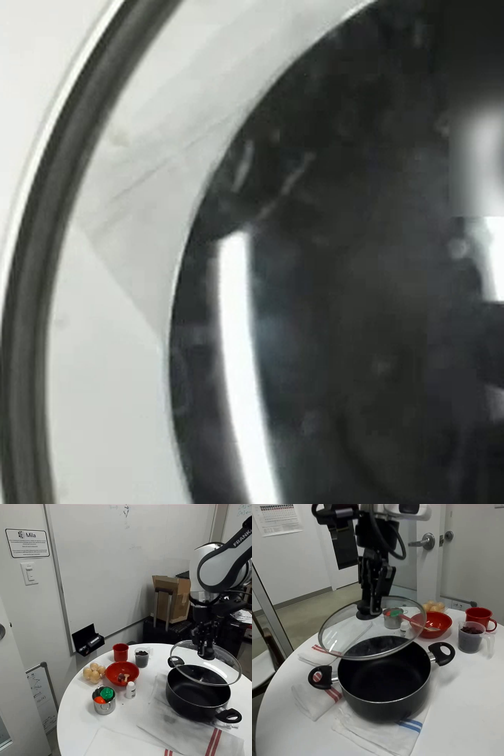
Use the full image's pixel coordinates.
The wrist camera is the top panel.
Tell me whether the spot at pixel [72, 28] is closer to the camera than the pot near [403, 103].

No

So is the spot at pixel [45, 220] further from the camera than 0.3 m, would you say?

No

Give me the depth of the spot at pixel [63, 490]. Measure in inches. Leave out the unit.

18.5

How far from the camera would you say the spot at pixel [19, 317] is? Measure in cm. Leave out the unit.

22.6

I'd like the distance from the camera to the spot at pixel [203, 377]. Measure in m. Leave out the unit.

0.225

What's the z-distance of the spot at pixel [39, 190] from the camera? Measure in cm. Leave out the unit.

22.5

